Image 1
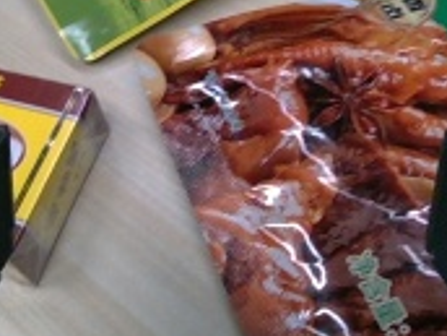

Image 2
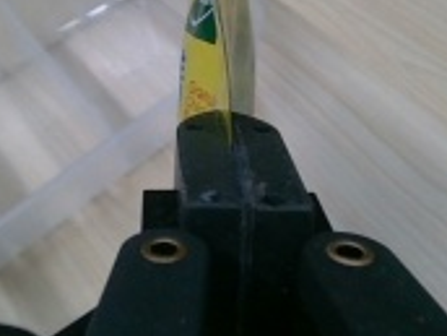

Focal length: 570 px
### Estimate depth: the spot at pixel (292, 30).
382 millimetres

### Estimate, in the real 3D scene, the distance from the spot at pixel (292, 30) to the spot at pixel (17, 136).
195 millimetres

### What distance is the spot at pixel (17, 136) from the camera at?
349 millimetres

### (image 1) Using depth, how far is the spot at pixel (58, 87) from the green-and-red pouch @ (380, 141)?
100 millimetres

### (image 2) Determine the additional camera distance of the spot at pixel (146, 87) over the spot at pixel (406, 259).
64 millimetres

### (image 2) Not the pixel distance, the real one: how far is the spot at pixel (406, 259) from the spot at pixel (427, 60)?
133 millimetres

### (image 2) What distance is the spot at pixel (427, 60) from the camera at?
362 millimetres

